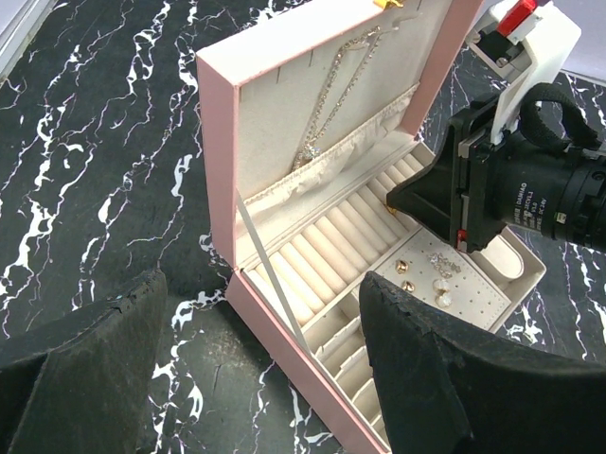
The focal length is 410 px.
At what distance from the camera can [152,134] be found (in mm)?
423

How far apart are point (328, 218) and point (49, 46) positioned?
368mm

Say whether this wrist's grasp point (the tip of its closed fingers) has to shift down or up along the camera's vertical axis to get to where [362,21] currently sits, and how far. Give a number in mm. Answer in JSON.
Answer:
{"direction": "up", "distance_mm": 119}

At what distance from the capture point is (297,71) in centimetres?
22.5

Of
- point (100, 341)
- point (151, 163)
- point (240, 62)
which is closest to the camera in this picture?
point (100, 341)

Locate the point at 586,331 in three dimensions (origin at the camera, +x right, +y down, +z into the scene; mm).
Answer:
(311, 115, 472)

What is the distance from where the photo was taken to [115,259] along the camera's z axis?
1.183 ft

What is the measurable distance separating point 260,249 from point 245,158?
5.6cm

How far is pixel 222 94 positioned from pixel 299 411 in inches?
11.12

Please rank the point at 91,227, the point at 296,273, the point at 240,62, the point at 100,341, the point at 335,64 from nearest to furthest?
the point at 100,341 < the point at 240,62 < the point at 335,64 < the point at 296,273 < the point at 91,227

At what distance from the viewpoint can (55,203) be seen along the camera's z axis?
36.5 centimetres

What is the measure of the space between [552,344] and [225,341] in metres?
0.346

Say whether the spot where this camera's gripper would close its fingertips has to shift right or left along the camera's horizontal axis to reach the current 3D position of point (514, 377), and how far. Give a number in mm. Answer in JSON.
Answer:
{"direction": "right", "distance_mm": 45}

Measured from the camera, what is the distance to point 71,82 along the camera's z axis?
42.1cm

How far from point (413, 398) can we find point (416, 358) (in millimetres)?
10

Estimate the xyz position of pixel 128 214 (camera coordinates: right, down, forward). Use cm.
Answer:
(-16.8, -1.2, 38.1)

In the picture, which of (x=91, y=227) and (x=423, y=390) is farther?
(x=91, y=227)

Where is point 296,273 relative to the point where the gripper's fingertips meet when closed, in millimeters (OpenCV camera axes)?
(10, 19, 184)

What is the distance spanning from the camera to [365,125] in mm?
339

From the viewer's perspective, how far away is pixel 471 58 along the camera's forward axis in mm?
618

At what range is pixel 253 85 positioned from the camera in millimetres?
203

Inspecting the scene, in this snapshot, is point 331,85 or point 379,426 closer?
point 331,85

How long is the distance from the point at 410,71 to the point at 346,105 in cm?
8.2

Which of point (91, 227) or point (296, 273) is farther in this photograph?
point (91, 227)

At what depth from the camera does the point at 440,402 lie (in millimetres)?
83

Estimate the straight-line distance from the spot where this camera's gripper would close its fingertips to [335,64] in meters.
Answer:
0.158

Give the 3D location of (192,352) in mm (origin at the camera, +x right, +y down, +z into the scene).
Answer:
(-96, 109, 347)
